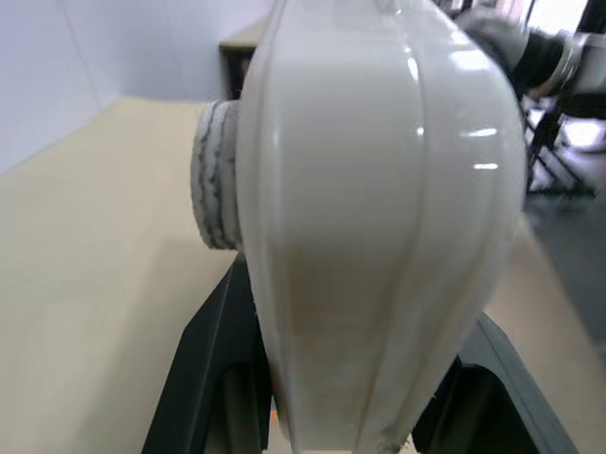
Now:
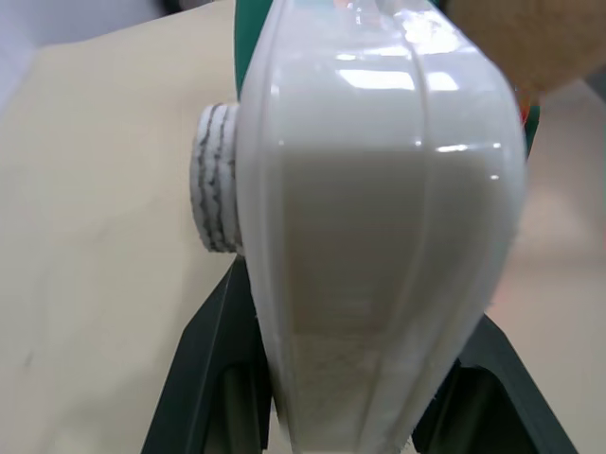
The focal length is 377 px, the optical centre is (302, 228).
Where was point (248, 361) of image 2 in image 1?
on the gripper
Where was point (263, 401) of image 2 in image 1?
on the gripper
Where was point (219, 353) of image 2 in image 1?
on the gripper
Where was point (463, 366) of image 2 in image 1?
on the gripper
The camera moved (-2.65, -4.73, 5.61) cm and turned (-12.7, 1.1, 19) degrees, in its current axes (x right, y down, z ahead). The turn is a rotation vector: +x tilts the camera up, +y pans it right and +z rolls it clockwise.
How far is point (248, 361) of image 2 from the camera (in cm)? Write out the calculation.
In image 1: it moves with the camera, so can't triangulate
Depth ≈ 5.8 cm
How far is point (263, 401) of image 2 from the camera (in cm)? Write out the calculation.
In image 1: it moves with the camera, so can't triangulate
Depth ≈ 6.5 cm
